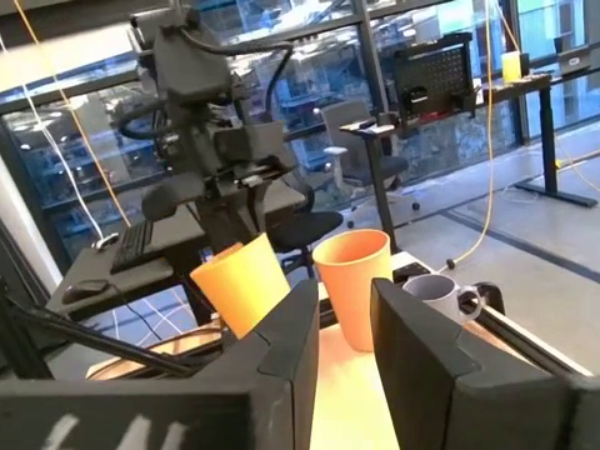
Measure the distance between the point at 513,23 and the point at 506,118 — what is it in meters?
0.92

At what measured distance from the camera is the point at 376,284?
10.0cm

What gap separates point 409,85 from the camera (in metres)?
2.27

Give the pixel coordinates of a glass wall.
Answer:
(338,78)

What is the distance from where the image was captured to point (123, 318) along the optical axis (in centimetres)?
273.5

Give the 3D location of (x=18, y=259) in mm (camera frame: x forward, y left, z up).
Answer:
(3122, 2154, -264)

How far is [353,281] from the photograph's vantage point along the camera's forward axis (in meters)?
0.41

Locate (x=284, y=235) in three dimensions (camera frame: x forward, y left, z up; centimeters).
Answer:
(247.0, 9.2, -6.5)

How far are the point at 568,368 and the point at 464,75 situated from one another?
214.3cm

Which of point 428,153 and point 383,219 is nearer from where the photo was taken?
point 383,219

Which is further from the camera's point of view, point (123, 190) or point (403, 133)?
point (123, 190)

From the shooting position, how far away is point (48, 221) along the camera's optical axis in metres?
3.43

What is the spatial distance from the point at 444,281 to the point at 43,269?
135.05 inches

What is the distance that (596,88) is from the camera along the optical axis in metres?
4.41

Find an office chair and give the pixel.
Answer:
(339, 131)

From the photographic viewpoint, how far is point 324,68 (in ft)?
12.11

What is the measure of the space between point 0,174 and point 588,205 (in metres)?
4.36

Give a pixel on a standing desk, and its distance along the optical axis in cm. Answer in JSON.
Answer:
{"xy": [528, 81], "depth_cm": 250.8}

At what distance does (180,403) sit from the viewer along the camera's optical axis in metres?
0.04
